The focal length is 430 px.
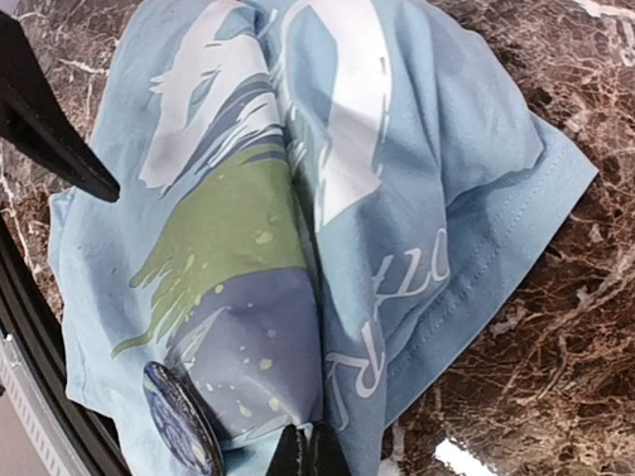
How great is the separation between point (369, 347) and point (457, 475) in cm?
9.8

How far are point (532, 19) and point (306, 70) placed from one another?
0.330 ft

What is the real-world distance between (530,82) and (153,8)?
19.4 cm

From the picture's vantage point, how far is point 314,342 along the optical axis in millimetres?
102

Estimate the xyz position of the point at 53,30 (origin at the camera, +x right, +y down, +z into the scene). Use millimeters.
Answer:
(-277, -216, 359)

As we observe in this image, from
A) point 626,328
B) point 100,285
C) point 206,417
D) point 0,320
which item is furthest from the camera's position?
point 0,320

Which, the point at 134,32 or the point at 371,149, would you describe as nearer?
the point at 371,149

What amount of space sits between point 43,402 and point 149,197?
0.914ft

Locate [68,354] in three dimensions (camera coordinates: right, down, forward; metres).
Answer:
(-0.184, 0.088, 0.278)

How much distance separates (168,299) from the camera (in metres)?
0.129

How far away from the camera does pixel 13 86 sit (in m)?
0.117

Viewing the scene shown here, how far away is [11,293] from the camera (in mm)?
354

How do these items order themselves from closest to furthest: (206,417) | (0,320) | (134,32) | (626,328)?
(206,417) < (626,328) < (134,32) < (0,320)

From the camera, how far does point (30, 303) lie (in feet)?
1.088

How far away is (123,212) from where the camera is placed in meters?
0.179

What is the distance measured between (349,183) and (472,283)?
0.074m

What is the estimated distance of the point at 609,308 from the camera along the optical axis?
13.2 centimetres

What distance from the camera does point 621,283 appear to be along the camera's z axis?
130mm

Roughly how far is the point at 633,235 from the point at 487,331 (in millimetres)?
67

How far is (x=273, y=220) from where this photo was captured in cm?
11.6

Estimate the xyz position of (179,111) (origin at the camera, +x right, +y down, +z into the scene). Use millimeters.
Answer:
(-58, -53, 169)

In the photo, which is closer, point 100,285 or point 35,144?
point 35,144
